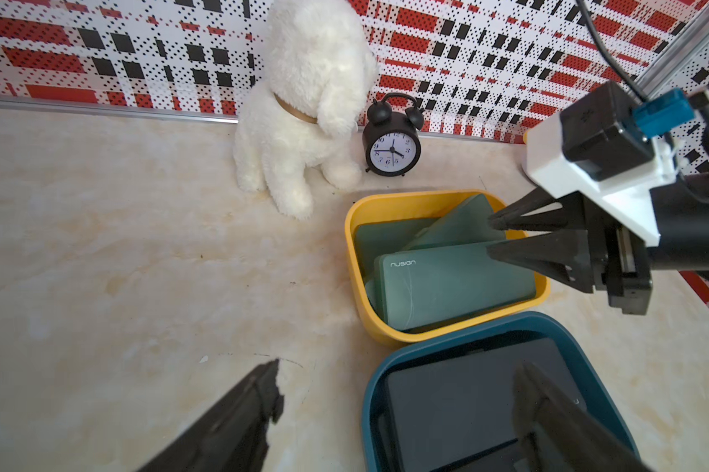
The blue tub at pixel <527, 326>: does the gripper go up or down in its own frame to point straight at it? down
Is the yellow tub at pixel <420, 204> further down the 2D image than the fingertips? no
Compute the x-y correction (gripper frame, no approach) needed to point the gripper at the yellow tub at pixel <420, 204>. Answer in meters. right: 0.037; down: 0.066
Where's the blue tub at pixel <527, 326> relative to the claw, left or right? right
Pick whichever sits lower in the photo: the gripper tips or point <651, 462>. point <651, 462>
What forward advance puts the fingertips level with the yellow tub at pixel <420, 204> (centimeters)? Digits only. 27.8
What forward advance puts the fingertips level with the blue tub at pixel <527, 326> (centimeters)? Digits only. 16.4
